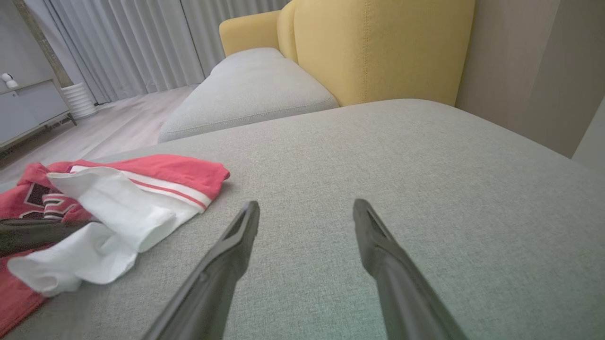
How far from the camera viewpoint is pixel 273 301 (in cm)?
17.2

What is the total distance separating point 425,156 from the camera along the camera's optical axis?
11.25 inches

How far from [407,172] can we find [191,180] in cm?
23.9

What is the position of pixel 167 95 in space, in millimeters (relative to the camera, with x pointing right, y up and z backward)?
(-1800, 1249, -3059)

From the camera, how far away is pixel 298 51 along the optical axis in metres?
1.47

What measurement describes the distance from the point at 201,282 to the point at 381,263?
5.7cm

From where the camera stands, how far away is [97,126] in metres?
2.29

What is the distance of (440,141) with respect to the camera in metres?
0.31

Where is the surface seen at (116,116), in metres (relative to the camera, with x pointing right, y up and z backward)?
(-2.024, 0.791, -2.478)

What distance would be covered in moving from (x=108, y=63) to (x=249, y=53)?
8.064 ft

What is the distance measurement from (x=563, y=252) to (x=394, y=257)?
0.658 ft

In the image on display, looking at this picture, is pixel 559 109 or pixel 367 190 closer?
pixel 367 190

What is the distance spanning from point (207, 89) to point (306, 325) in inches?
39.41

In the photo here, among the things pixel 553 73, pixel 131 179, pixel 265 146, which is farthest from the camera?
pixel 553 73

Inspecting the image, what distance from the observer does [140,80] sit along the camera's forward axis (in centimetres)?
333.0

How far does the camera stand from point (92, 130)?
7.071 ft

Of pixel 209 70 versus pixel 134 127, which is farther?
pixel 209 70

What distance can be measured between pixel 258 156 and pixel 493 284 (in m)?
0.28

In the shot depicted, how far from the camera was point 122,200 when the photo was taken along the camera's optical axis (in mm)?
220

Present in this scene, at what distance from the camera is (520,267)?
16.8cm

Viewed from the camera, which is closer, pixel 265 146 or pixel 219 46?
pixel 265 146

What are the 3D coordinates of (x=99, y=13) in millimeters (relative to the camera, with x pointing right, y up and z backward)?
(-2597, 2249, -2807)

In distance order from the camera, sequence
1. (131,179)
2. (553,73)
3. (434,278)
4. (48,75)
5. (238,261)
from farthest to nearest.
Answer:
(48,75) → (553,73) → (131,179) → (434,278) → (238,261)
